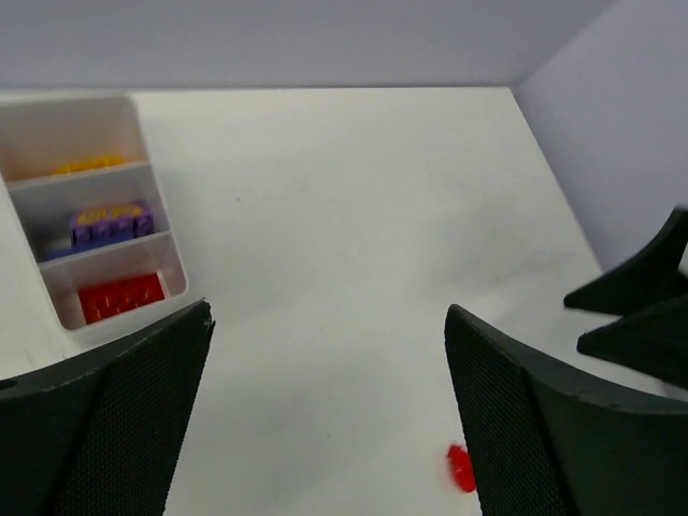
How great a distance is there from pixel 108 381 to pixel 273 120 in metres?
0.492

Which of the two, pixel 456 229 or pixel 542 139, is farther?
pixel 542 139

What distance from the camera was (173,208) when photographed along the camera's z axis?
43.7 centimetres

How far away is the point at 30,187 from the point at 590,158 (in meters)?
0.830

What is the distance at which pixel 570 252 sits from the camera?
728mm

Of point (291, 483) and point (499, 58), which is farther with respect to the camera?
point (499, 58)

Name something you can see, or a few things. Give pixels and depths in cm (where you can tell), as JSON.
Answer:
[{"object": "red brick", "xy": [120, 297], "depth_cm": 36.7}, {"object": "tray", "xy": [171, 253], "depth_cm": 35.1}, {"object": "orange lego", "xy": [86, 165]}, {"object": "purple lego", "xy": [109, 225], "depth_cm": 34.2}]

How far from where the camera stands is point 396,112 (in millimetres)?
645

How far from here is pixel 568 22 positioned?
0.677m

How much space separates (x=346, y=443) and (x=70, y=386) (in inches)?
15.72

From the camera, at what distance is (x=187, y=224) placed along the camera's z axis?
1.435ft

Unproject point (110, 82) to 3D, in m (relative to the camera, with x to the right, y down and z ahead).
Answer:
(-0.246, -0.189, 0.440)

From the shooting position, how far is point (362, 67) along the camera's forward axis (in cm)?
58.5

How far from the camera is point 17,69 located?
1.266 ft

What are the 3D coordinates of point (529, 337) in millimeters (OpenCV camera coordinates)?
(273, 111, 611)

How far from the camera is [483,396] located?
10.9 cm

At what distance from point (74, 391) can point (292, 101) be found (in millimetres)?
537

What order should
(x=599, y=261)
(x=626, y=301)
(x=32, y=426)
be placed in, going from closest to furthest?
1. (x=32, y=426)
2. (x=626, y=301)
3. (x=599, y=261)
